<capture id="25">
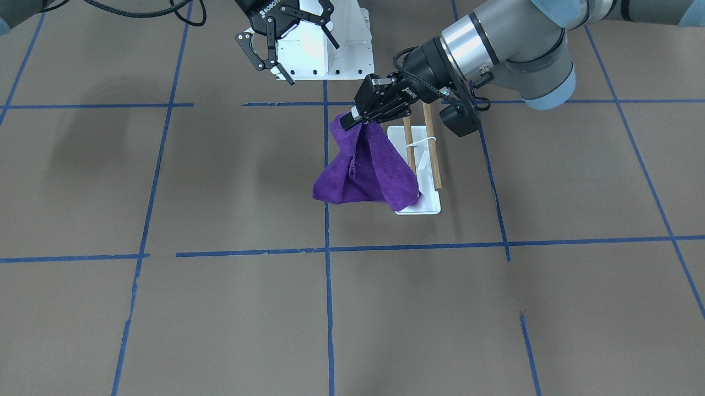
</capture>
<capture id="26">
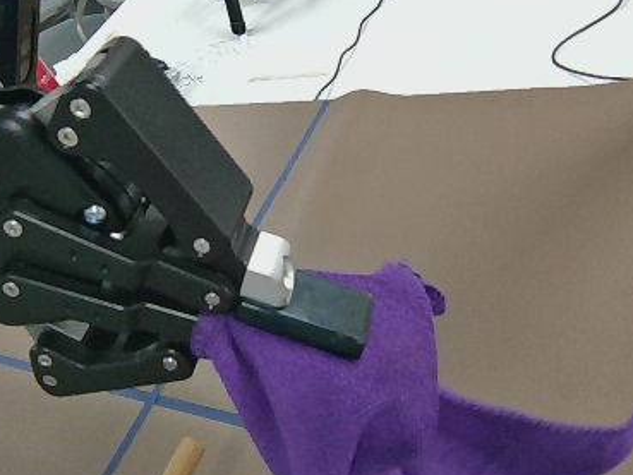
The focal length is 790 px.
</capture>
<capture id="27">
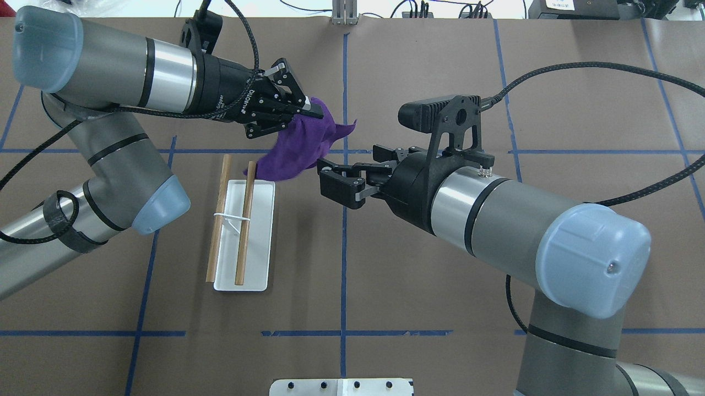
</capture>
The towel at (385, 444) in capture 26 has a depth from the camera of 23 centimeters.
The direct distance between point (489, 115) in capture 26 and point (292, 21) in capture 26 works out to 60 centimeters.
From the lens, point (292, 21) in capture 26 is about 129 centimeters away.
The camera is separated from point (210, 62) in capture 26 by 129 centimeters.
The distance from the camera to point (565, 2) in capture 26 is 104 centimeters.
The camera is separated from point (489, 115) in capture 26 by 78 centimeters.
